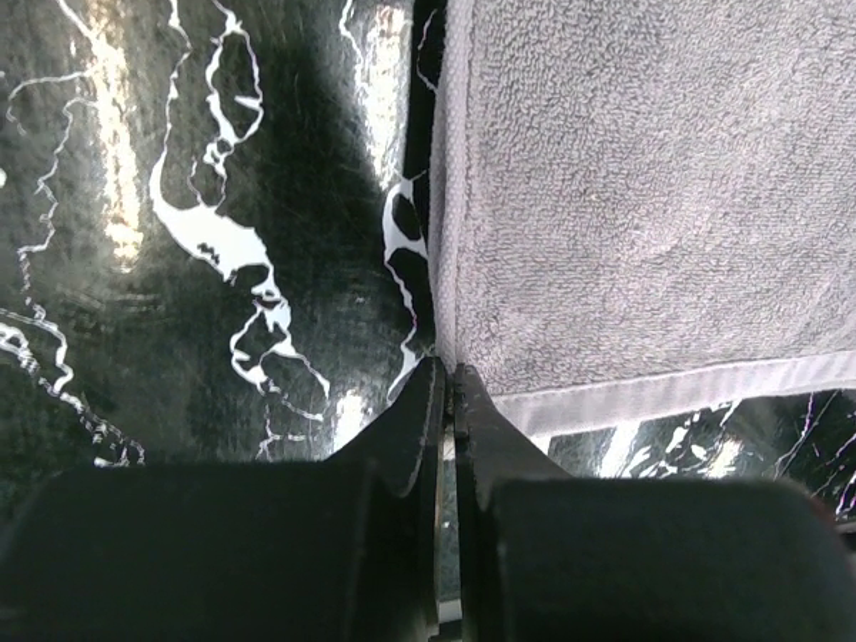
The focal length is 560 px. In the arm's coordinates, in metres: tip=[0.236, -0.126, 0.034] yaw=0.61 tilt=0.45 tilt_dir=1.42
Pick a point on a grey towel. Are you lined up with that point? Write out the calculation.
Grey towel: at (674, 164)
Spot straight below the gripper: (432, 339)
Offset right in the picture ≈ 0.074 m
Offset up in the picture ≈ 0.046 m
Picture right, in the arm's axes = (cos(yaw), sin(yaw)) = (cos(0.61), sin(0.61)) = (0.820, 0.573)
Picture up, in the arm's axes = (-sin(yaw), cos(yaw)) = (-0.573, 0.820)
Move = offset right * picture right + offset up * picture up = 0.074 * (0.820, 0.573) + 0.046 * (-0.573, 0.820) = (0.034, 0.080) m
New position = tip + move = (0.236, -0.126) + (0.034, 0.080) = (0.270, -0.046) m
Length of the move = sqrt(0.034^2 + 0.080^2) = 0.087 m
Lined up (within 0.02 m)? 0.087 >= 0.02, so no
